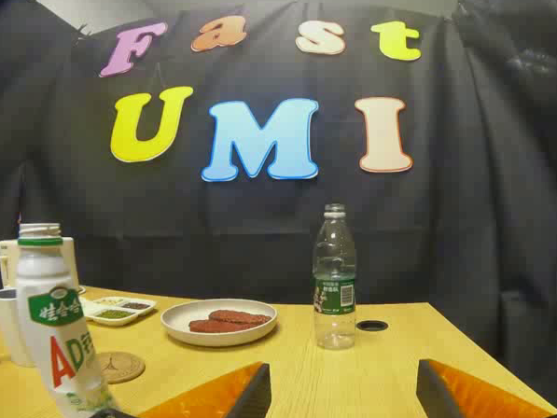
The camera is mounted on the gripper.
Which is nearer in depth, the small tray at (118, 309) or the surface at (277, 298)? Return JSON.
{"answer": "small tray at (118, 309)"}
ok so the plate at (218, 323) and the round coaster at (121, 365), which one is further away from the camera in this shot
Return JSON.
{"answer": "plate"}
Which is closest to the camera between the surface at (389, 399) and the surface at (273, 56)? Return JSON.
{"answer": "surface at (389, 399)"}
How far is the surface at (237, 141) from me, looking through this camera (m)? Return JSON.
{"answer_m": 0.890}
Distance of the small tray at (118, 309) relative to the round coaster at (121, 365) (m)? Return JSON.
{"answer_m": 0.236}
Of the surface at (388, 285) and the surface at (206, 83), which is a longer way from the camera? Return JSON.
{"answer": "surface at (206, 83)"}
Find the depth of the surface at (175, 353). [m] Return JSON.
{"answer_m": 0.370}
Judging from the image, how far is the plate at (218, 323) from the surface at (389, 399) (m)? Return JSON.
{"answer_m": 0.313}
